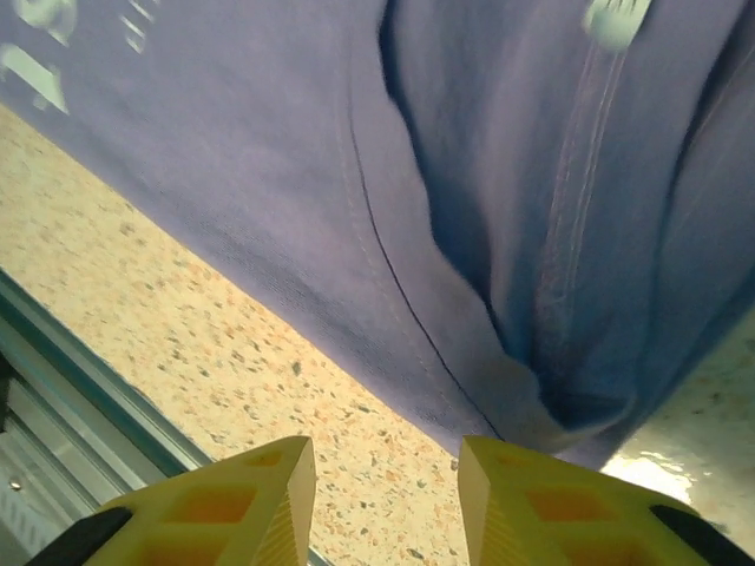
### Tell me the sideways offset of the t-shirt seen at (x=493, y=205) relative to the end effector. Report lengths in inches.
Right by 1.0 inches

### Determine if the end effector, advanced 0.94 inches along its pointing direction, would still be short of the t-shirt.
Yes

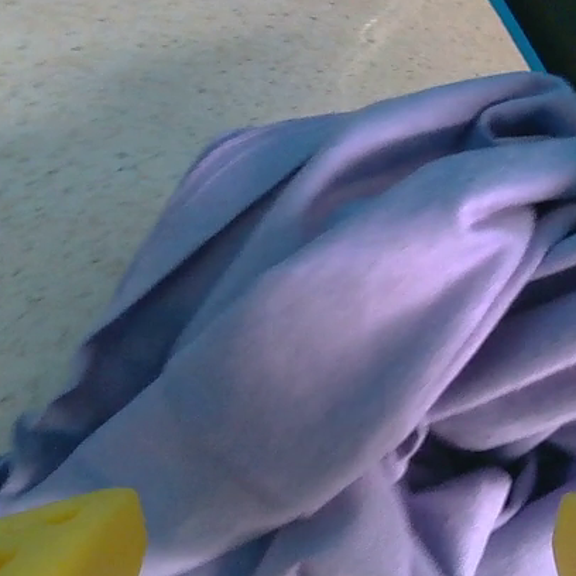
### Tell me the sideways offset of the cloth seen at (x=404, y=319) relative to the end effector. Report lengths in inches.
Right by 0.5 inches

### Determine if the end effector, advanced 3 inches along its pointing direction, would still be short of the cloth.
No

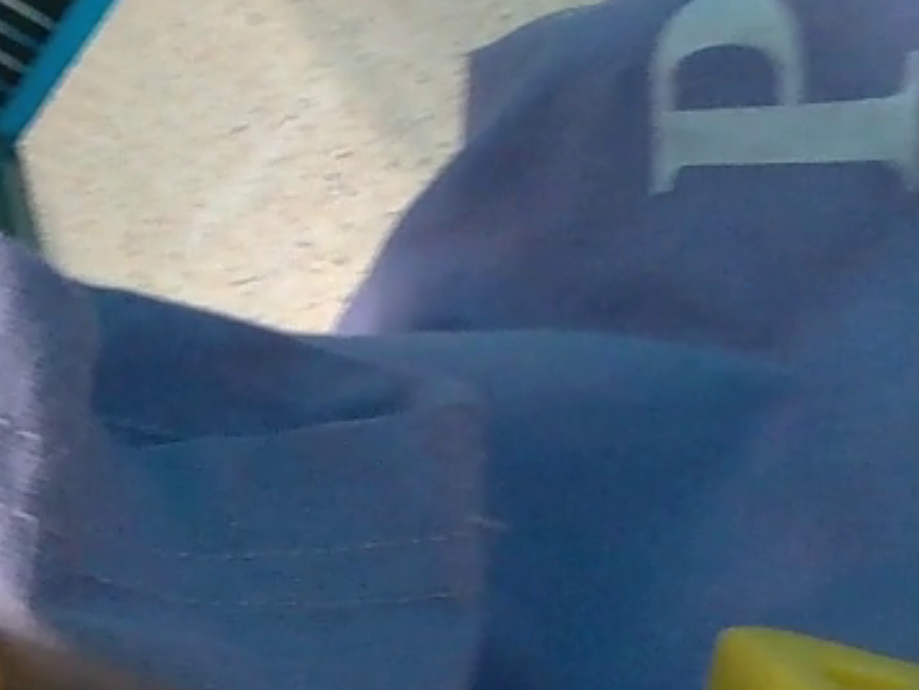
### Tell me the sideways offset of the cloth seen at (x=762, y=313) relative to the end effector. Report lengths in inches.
Right by 2.8 inches

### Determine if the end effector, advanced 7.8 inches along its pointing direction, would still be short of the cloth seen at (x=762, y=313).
No

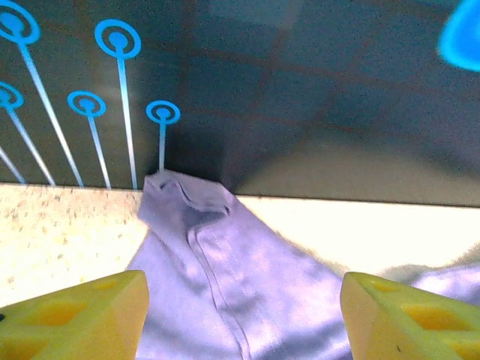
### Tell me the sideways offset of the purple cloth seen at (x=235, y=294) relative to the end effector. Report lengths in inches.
Left by 0.2 inches

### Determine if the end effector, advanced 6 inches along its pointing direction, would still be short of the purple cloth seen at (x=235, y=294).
No

